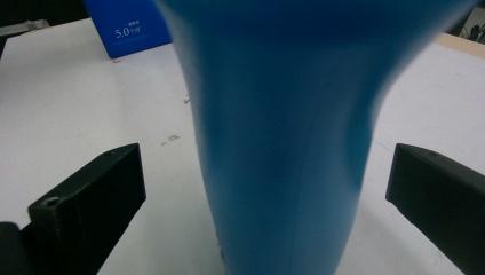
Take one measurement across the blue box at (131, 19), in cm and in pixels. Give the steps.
True size ≈ 7.9 cm
Opposite edges: (97, 29), (158, 12)
Size in the image = √((158 - 97)² + (29 - 12)²) = 63 px
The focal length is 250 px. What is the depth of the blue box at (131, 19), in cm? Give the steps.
Depth = focal length · true size / size in the image = 250 · 7.9 / 63 = 31.3 cm
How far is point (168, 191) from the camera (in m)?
0.178
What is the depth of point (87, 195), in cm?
6.4
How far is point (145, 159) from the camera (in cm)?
20.2
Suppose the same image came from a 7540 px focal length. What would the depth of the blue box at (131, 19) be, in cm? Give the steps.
Depth = focal length · true size / size in the image = 7540 · 7.9 / 63 = 945.5 cm
